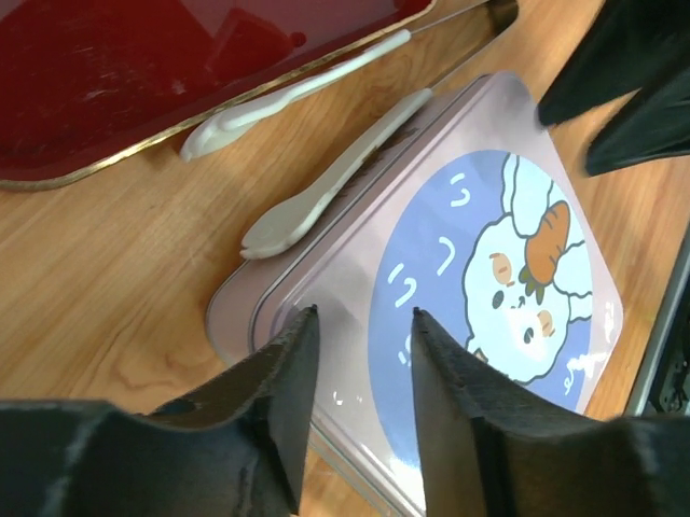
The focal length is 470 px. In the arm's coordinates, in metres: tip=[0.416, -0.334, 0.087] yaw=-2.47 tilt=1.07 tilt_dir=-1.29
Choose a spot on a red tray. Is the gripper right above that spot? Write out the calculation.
Red tray: pixel (53, 83)
Where the gripper would land: (339, 315)
Gap right in the picture: about -0.085 m
Gap up in the picture: about 0.078 m
Picture right, in the arm's axes = (cos(yaw), sin(yaw)) = (cos(-2.47), sin(-2.47)) = (-0.783, -0.622)
Picture up, in the arm's axes = (-sin(yaw), cos(yaw)) = (0.622, -0.783)
Move = gap right * picture right + gap up * picture up = -0.085 * (-0.783, -0.622) + 0.078 * (0.622, -0.783) = (0.115, -0.008) m
New position = tip + move = (0.416, -0.334) + (0.115, -0.008) = (0.531, -0.342) m
Length of the move = sqrt(0.115^2 + (-0.008)^2) = 0.115 m
Lined up (within 0.02 m)? 0.115 >= 0.02, so no
